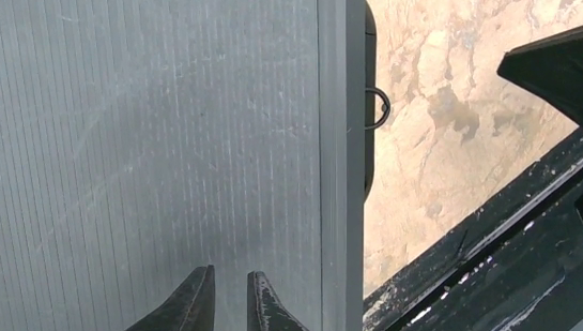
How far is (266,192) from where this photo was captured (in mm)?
170

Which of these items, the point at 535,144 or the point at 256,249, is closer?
the point at 256,249

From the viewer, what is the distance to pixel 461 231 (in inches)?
14.30

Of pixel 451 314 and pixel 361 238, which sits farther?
pixel 451 314

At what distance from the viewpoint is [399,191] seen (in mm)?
338

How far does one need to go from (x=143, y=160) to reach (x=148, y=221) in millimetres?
22

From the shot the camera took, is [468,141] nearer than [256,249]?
No

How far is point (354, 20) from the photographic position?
171mm

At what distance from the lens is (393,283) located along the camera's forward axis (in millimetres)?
348

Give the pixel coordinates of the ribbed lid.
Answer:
(62, 135)

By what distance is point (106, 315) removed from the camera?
16.6 cm

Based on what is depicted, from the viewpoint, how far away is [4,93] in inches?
5.80

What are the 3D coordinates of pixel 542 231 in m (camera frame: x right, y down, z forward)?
(0.203, 0.055, 0.388)

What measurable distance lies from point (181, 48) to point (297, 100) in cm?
4.4

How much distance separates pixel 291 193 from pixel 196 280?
0.192 ft

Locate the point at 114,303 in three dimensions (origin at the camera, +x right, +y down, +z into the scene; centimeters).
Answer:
(-6.7, 5.2, 16.6)

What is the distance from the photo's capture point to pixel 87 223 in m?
0.16

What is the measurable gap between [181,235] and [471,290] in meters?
0.28
